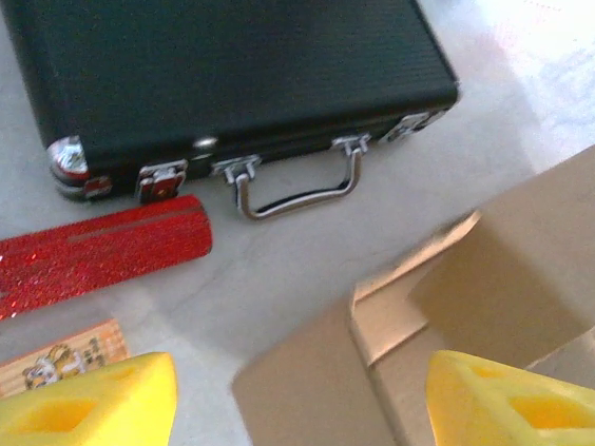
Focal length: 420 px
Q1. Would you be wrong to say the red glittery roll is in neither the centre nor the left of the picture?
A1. yes

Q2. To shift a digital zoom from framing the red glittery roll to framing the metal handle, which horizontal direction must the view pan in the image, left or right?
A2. right

